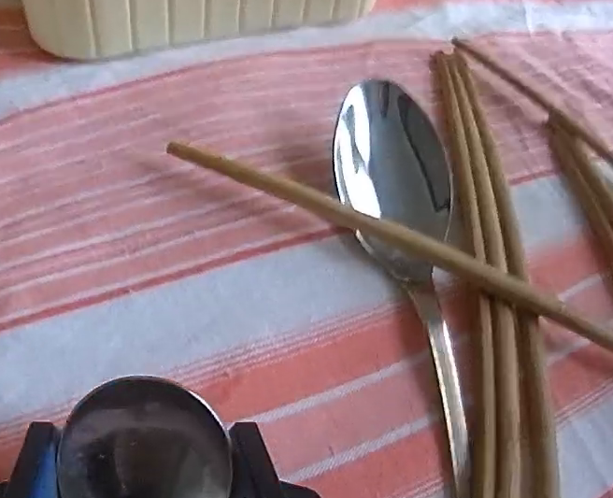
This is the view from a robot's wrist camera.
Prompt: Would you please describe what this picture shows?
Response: A metal spoon and several wooden chopstick-like sticks lie on a red and white striped cloth, with part of a cream-coloured ribbed container at the top and a round, shiny object between dark parts at the bottom.

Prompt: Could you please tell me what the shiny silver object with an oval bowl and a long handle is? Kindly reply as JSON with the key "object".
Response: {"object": "spoon"}

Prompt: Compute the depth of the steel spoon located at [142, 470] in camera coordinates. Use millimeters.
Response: 91

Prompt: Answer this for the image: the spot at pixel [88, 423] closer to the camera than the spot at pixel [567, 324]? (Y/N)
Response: Y.

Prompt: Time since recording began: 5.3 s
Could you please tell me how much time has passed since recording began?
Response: 5.3 seconds

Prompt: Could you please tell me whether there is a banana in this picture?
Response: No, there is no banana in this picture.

